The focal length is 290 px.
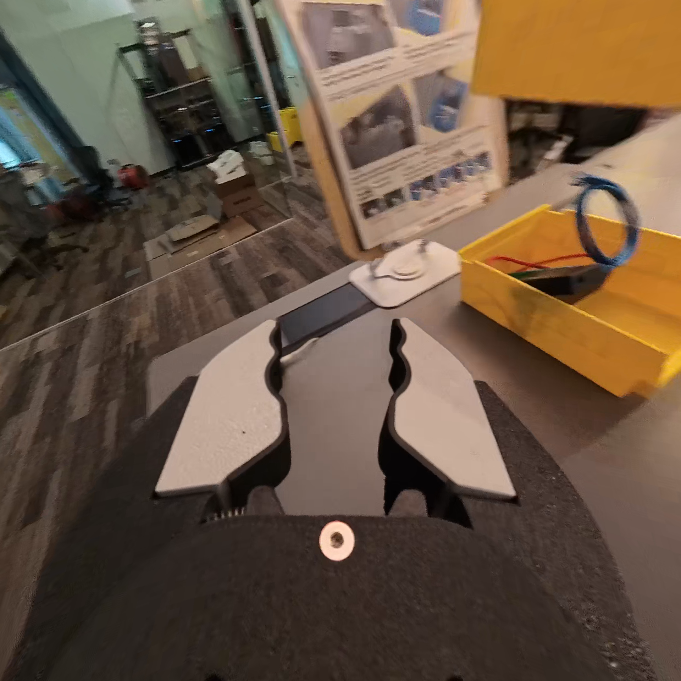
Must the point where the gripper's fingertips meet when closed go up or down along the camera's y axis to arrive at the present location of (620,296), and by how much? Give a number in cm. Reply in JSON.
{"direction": "up", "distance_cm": 6.3}

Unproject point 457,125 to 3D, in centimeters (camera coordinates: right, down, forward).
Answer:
(18.5, -33.9, 45.0)

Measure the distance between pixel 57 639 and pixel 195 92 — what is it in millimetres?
6952

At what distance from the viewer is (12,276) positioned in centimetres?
351.1

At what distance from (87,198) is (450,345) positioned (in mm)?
5813

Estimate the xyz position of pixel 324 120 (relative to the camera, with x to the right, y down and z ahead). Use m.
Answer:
(-0.021, -0.294, 0.382)

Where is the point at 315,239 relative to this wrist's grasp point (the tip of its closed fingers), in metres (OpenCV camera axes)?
(-0.213, -0.839, 2.266)

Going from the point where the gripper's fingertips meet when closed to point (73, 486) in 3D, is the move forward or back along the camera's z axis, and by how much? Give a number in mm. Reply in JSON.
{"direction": "forward", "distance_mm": 1145}

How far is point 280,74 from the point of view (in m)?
4.41

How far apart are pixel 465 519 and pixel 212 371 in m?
0.08

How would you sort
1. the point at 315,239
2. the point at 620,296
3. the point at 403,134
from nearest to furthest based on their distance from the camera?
the point at 403,134 < the point at 620,296 < the point at 315,239

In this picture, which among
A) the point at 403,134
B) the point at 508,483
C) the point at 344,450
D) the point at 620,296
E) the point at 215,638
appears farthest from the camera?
the point at 620,296

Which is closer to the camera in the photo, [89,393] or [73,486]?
[73,486]

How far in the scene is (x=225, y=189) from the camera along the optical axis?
3.04 meters

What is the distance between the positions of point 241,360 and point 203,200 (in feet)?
15.45

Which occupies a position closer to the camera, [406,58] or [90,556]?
[90,556]

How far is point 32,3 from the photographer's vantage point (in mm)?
4096

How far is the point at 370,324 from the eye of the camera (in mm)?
543

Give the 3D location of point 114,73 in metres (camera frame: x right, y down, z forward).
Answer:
(-3.766, -4.458, 4.766)

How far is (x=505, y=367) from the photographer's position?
422mm

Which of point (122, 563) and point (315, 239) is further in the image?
point (315, 239)

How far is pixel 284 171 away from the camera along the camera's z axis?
159.00 inches

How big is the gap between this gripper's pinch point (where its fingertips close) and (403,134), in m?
0.42

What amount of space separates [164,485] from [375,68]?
0.52 metres

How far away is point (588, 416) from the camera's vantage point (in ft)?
1.16

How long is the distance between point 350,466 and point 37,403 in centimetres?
232.3

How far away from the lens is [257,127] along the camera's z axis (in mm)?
4515
